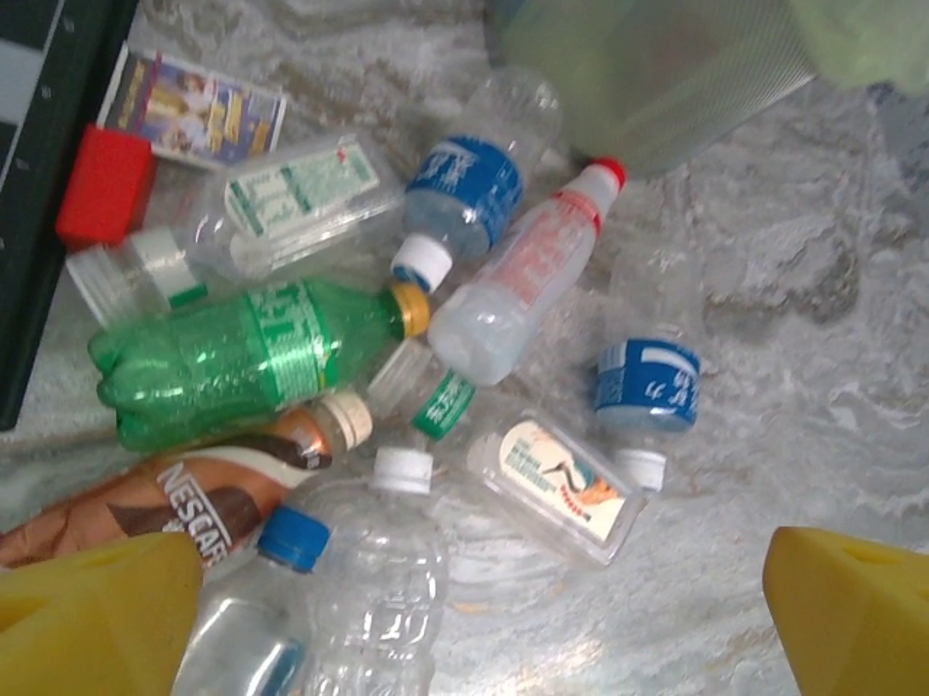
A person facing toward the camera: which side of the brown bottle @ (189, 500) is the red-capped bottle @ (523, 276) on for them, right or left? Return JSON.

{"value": "left"}

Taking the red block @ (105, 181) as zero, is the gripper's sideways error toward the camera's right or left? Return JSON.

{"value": "right"}

